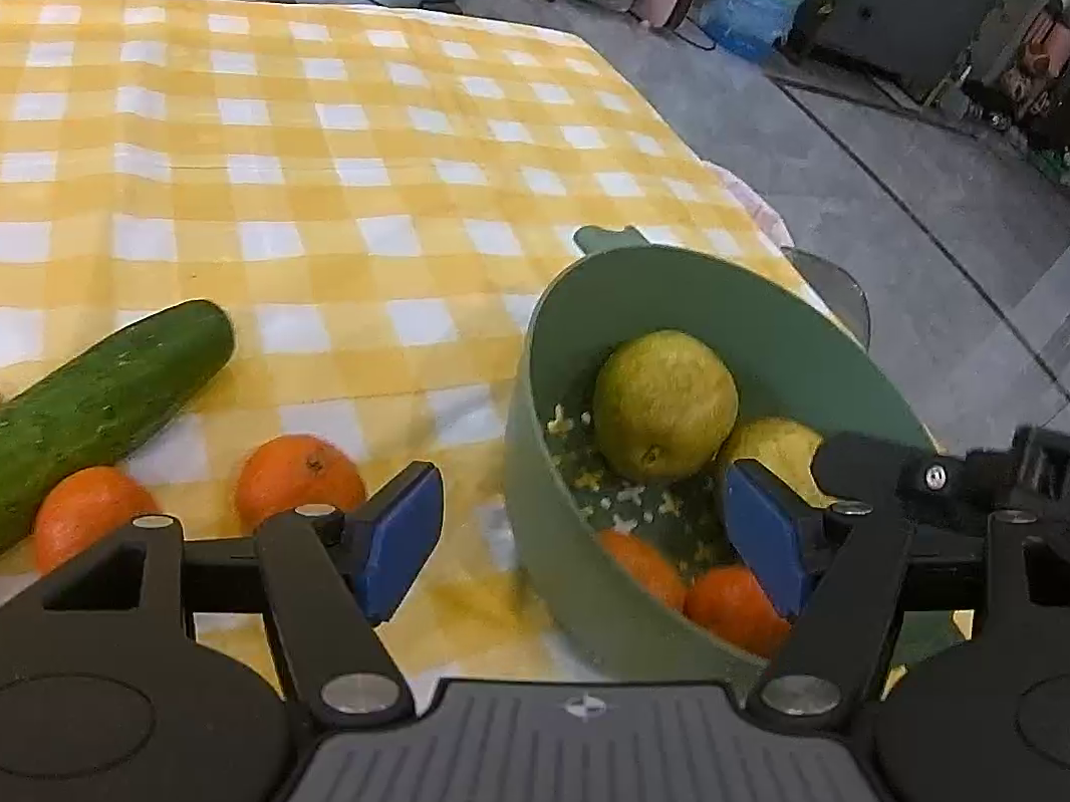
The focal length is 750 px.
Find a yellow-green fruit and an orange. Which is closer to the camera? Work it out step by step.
Yellow-green fruit: at (660, 399), depth ≈ 29.2 cm
Orange: at (97, 499), depth ≈ 17.5 cm
Comparison: 17.5 < 29.2
Closer: orange
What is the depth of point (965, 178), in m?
2.784
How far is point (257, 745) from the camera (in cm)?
5.0
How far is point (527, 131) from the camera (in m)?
0.514
